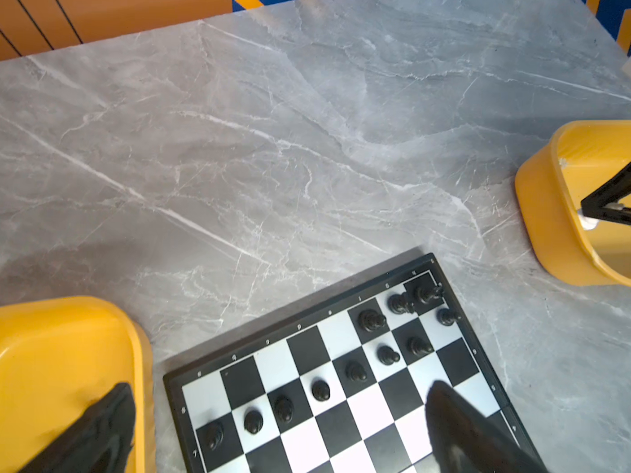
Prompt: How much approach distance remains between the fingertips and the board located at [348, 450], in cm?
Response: about 8.6 cm

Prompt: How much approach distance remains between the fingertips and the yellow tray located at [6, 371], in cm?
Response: about 12.2 cm

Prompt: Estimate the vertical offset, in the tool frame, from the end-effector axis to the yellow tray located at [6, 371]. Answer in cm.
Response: down 13.3 cm

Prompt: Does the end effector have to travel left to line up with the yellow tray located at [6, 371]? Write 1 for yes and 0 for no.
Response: 1

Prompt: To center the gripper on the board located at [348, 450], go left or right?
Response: right

